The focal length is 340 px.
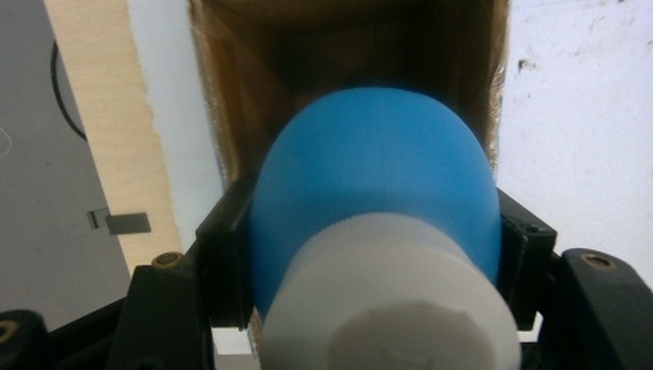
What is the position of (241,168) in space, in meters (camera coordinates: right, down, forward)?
(-0.033, -0.006, 0.129)

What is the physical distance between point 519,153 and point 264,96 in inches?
8.45

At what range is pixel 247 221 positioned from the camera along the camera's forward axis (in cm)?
8.1

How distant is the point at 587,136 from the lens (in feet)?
0.865

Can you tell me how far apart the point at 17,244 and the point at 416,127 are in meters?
1.528

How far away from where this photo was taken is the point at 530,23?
0.245 meters

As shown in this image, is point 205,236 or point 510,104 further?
point 510,104

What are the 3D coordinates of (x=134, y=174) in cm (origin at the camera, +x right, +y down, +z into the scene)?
(-18.9, -1.0, 32.8)

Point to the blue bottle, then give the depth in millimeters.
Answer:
(373, 181), 70 millimeters

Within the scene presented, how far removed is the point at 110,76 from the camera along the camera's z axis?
0.989 feet

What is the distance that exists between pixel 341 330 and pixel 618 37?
0.315m

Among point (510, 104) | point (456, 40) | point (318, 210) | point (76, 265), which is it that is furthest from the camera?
point (76, 265)

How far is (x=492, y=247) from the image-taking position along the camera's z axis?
76 millimetres

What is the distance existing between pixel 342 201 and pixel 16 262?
156.4cm

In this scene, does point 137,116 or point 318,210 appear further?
point 137,116

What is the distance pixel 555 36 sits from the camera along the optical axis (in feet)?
0.807

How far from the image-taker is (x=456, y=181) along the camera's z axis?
74 millimetres

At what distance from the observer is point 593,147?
10.47 inches

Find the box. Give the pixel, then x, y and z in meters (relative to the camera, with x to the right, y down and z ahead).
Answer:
(231, 93), at (-0.036, -0.035, 0.128)
